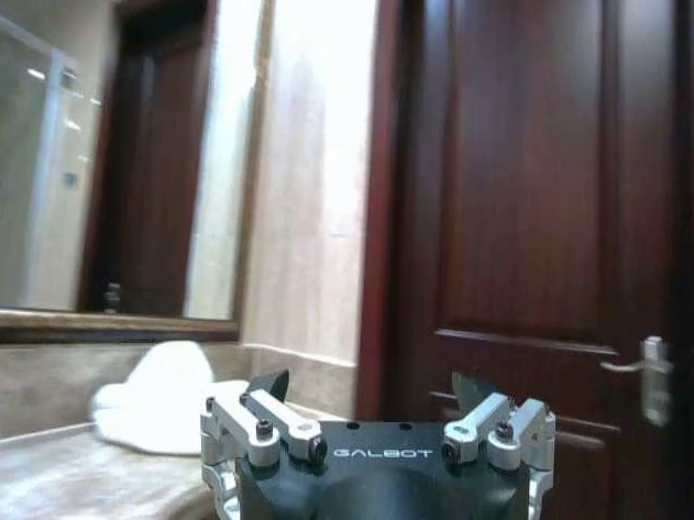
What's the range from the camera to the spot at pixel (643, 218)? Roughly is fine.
0.80m.
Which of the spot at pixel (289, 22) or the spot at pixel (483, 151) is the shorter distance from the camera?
The spot at pixel (483, 151).
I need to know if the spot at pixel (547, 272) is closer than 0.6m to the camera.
No.
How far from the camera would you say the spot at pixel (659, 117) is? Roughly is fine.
0.81m.
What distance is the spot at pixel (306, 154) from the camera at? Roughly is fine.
1.15m.
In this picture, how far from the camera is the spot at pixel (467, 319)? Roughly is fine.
0.95m.
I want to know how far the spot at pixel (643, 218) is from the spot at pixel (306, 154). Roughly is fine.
0.90m.
